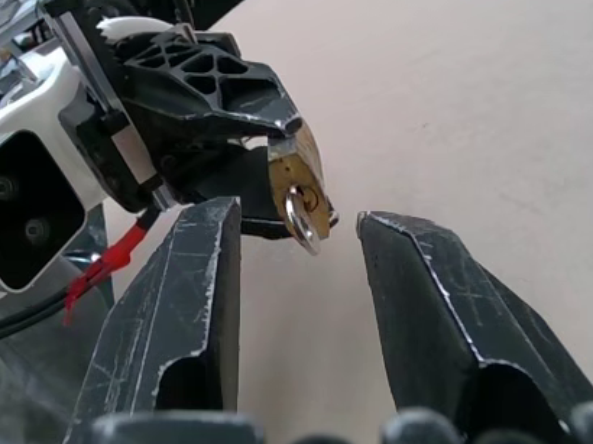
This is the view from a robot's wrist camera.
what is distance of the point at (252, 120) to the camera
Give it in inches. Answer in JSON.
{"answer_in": 5.1}
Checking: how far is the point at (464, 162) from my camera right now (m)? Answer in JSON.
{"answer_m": 0.286}
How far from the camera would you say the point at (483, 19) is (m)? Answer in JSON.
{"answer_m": 0.365}
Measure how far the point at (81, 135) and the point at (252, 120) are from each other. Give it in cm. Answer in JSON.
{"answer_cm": 6.8}
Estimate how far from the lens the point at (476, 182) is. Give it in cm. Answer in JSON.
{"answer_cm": 27.4}
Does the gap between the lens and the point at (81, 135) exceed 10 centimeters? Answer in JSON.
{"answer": true}
